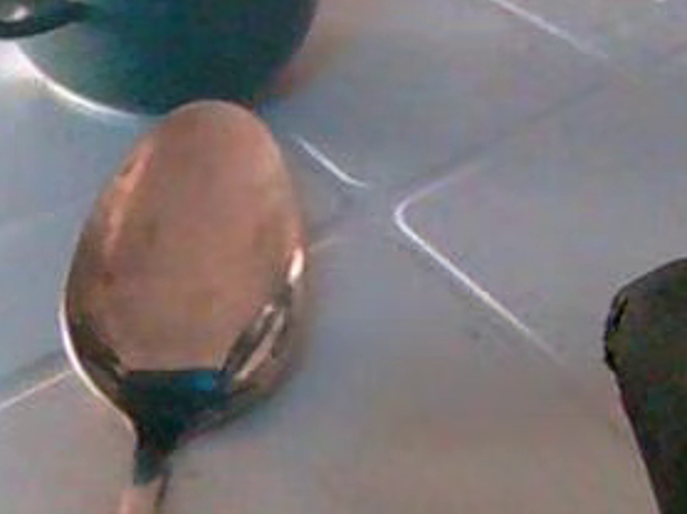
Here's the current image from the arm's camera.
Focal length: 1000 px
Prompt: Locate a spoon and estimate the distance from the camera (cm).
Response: (169,307), 15.9 cm

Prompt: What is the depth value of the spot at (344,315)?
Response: I'd estimate 17.0 cm.

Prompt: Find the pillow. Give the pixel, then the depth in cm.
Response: I can't find the pillow in this picture.

